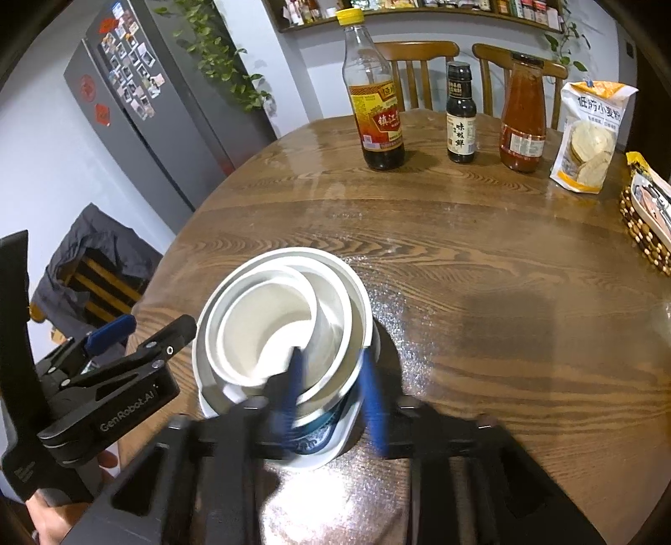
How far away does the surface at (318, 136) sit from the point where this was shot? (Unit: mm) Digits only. 481
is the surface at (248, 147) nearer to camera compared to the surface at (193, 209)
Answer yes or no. yes
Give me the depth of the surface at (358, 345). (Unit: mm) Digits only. 151
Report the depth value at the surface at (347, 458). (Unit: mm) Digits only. 173
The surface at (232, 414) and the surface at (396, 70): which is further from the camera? surface at (396, 70)
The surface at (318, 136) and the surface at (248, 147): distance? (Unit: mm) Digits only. 899
